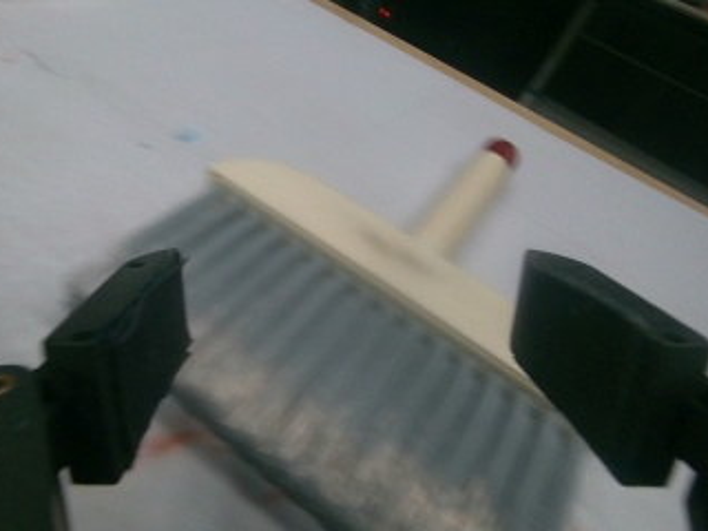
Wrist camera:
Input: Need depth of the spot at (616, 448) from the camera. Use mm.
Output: Its depth is about 77 mm.
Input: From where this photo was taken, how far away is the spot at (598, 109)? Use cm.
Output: 152.5 cm or so.
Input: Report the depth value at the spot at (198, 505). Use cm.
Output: I'd estimate 11.7 cm.
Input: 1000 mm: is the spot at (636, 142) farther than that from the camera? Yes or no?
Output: Yes.
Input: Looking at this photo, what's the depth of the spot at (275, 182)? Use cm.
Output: Looks like 21.0 cm.
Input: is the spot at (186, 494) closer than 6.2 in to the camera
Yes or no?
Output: Yes.
